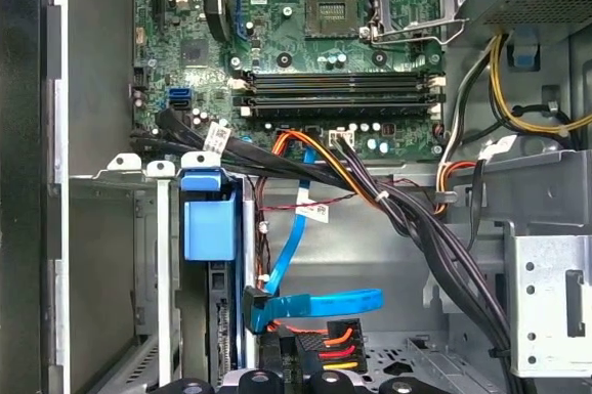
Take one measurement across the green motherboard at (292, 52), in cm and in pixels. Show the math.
True size: about 24.5 cm
Endpoints: (134, 52), (441, 52)
Size in pixels = 441 - 134 = 307 px
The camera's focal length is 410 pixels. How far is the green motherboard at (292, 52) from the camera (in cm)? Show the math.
Depth = focal length * true size / size in pixels = 410 * 24.5 / 307 = 32.7 cm
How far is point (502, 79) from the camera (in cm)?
33.0
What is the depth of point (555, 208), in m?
0.197
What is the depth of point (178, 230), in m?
0.192
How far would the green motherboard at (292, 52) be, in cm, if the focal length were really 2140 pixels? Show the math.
Depth = focal length * true size / size in pixels = 2140 * 24.5 / 307 = 170.8 cm
